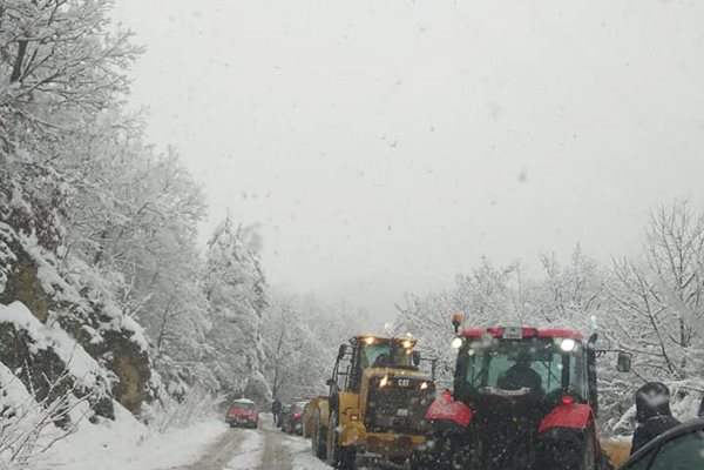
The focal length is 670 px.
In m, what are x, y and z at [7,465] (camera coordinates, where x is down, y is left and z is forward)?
(1.98, 2.96, 5.72)

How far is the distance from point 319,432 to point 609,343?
950 centimetres

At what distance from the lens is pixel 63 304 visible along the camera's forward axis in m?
16.6

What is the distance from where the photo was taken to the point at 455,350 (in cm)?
966

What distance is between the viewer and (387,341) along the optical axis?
1582 cm

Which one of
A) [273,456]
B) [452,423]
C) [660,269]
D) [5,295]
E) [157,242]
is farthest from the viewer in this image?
[157,242]

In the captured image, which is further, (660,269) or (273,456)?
(660,269)

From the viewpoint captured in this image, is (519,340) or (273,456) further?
(273,456)

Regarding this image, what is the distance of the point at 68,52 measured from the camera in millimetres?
14891

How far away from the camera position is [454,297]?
3347 centimetres

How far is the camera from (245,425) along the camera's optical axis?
35375 mm

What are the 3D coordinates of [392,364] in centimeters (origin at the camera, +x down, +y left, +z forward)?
(304, -95, 1562)

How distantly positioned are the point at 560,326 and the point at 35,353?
16.4 meters

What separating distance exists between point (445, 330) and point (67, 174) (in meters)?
20.3

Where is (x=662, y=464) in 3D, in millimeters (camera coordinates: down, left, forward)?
(1072, -1450, 3111)

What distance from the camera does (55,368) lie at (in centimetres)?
1388

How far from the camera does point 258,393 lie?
52719mm

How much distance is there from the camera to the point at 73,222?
20.6m

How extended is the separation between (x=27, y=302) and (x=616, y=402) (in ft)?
53.8

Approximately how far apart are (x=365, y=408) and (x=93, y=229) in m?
13.8

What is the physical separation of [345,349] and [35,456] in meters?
9.65

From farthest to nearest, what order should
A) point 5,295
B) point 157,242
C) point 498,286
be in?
point 498,286
point 157,242
point 5,295
